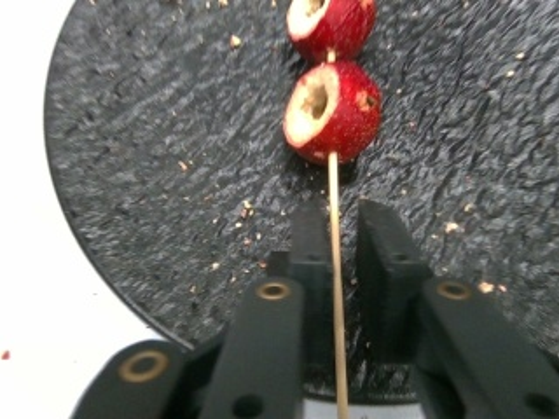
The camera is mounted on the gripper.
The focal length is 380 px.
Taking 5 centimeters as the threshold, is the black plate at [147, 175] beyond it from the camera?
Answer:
Yes
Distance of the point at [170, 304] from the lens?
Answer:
10.4 centimeters.
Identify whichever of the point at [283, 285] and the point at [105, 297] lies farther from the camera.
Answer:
Looks like the point at [105, 297].
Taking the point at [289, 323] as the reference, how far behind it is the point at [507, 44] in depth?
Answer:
8.1 centimeters.
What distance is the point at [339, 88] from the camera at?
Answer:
It's roughly 9.4 centimeters from the lens.
